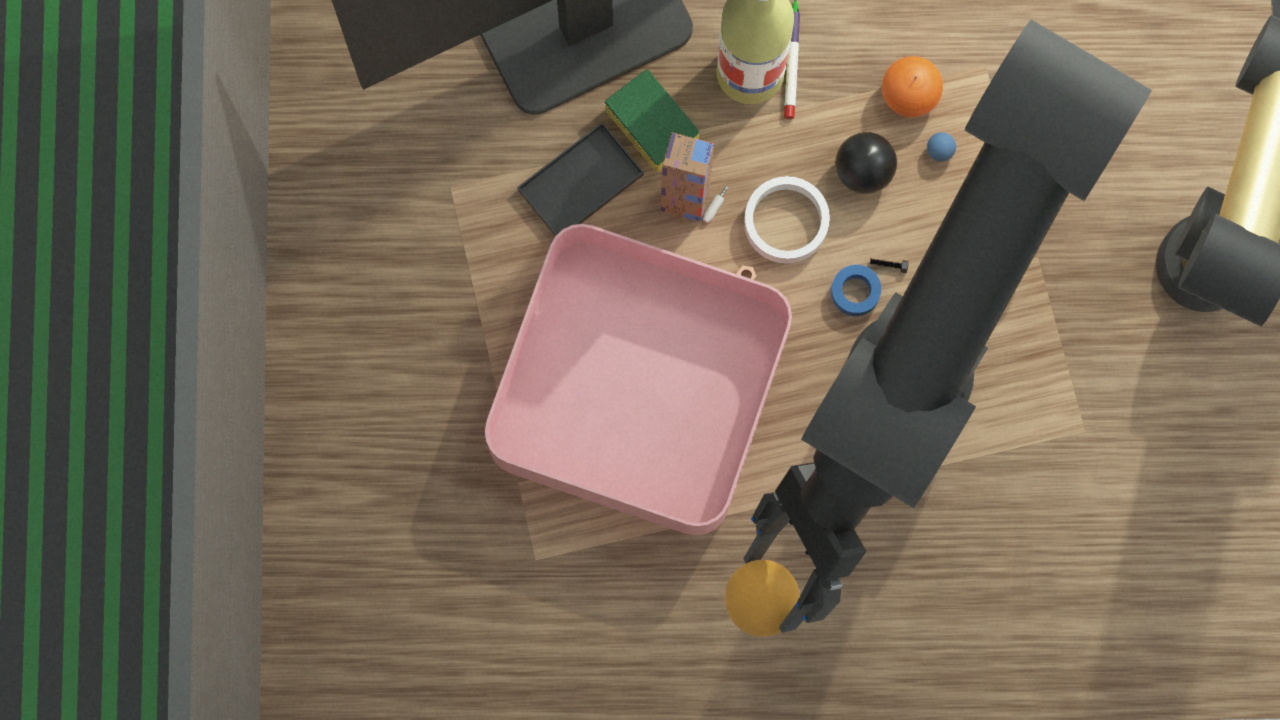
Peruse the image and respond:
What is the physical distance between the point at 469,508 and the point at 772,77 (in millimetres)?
572

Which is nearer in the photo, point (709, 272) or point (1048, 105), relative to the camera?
point (1048, 105)

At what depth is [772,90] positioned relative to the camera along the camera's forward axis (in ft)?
9.65

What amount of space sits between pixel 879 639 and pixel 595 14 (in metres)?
0.75

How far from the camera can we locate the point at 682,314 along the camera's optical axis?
9.567ft

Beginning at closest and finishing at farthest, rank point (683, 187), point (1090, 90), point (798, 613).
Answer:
point (1090, 90)
point (798, 613)
point (683, 187)

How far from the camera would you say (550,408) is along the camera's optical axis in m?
2.90

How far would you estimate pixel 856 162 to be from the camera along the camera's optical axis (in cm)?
288.6

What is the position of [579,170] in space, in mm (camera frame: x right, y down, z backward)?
(-67, -210, -2948)

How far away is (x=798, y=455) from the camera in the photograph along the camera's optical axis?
288.9 centimetres

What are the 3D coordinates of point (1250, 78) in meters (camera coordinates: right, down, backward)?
(0.616, -0.284, -2.680)

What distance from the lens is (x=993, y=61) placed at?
2.98 m

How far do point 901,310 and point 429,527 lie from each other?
2.641ft

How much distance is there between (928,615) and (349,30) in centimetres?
87.4

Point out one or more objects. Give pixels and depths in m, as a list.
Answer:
- sponge [648, 117]: 2.927 m
- tray [580, 180]: 2.946 m

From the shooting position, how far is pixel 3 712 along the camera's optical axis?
3.59 metres

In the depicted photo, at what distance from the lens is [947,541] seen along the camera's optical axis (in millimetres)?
2871

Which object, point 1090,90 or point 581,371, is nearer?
point 1090,90
